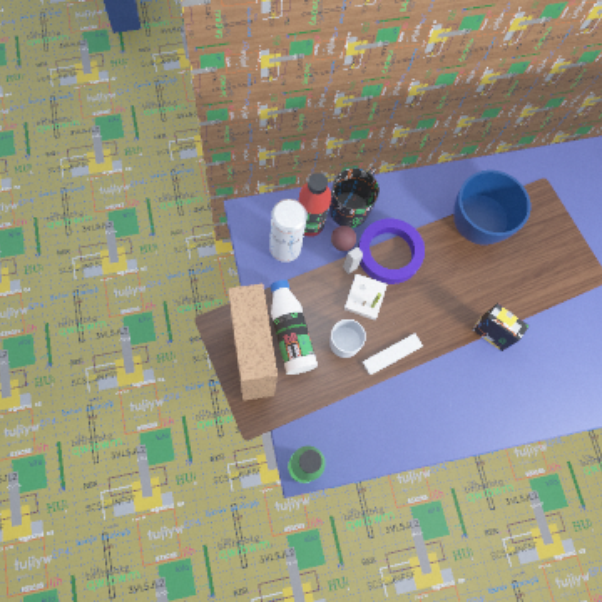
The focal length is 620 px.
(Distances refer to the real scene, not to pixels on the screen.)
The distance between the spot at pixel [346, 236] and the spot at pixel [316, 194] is 0.11 meters.
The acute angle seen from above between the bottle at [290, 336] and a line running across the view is 75°.
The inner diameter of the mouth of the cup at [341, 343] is 0.05 meters.
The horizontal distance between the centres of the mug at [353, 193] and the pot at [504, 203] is 0.23 meters.
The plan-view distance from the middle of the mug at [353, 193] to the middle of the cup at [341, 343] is 0.24 meters.
